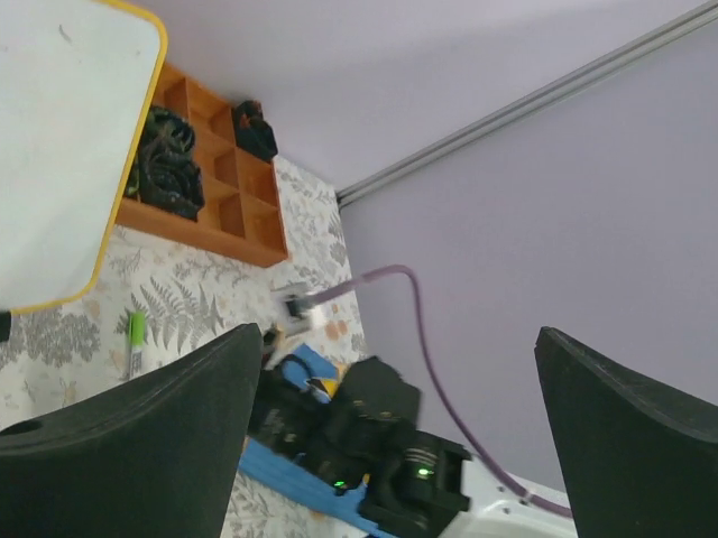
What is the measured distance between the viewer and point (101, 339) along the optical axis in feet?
1.743

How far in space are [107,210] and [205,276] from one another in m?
0.237

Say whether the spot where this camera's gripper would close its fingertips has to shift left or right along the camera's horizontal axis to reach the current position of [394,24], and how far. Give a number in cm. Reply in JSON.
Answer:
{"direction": "right", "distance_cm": 4.2}

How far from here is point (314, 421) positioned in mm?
405

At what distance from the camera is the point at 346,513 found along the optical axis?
2.387 ft

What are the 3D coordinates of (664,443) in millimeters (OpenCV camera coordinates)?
(49, 28, 71)

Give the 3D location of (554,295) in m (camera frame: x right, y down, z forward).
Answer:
(0.363, 0.049, 0.860)

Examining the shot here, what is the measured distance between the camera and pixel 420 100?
906mm

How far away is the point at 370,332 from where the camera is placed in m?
1.058

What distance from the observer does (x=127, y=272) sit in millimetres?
588

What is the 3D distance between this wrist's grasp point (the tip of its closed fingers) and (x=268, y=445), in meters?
0.296

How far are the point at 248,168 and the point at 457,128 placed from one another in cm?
45.2

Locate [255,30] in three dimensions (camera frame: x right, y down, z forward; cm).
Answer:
(-14.7, -34.2, 70.8)

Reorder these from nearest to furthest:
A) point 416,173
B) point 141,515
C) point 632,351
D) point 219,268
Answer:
point 141,515
point 219,268
point 632,351
point 416,173

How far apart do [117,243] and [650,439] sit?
2.019 feet

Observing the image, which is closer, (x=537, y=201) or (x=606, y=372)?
(x=606, y=372)

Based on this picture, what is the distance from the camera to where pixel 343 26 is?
0.724 metres

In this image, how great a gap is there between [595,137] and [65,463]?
98.1cm

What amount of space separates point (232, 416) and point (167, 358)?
0.505m

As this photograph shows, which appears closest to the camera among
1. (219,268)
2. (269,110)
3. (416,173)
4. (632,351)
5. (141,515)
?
(141,515)

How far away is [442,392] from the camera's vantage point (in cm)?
94.3

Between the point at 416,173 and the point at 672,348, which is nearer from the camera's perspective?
the point at 672,348

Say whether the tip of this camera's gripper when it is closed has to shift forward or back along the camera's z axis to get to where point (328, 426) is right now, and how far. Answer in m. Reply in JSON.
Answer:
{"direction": "forward", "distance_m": 0.227}

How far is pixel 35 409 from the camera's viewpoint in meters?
0.457

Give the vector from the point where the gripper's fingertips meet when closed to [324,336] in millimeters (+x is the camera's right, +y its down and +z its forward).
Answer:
(-71, 100, 720)

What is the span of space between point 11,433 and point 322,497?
694 millimetres

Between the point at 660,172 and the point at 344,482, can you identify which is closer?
the point at 344,482
